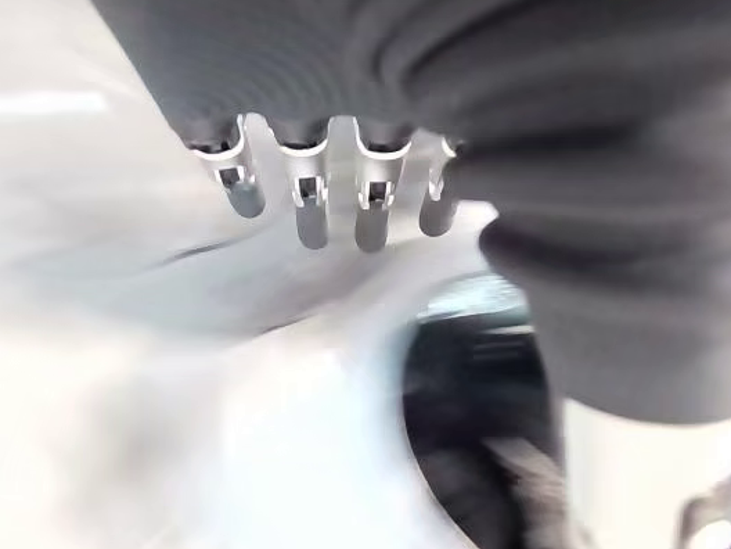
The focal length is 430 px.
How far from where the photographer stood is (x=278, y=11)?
62 millimetres

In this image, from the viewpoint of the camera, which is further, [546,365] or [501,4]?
[546,365]

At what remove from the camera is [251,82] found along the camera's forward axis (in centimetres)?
7.8

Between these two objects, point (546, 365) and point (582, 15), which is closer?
point (582, 15)

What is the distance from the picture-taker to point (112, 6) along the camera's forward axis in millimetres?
71

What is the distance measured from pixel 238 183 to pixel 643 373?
0.17 meters

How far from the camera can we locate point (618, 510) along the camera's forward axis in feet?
0.29

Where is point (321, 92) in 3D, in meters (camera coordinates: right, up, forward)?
(-0.008, 0.031, 0.076)

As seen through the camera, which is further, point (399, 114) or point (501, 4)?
point (399, 114)

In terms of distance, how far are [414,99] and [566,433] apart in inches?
2.86

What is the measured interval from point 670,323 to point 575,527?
76 millimetres

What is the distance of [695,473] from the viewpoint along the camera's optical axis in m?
0.07

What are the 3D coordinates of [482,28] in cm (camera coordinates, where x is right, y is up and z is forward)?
(1.3, 2.8, 5.3)

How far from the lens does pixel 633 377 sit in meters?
0.07

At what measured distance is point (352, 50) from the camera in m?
0.07

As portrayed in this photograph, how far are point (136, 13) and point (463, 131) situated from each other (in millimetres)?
54

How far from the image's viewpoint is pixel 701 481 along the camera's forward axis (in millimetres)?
75

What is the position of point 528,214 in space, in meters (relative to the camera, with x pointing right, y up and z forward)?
(0.024, 0.009, 0.066)

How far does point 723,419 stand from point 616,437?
0.052 feet

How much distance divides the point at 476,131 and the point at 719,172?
28 millimetres

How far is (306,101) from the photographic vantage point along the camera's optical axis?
8.0 cm
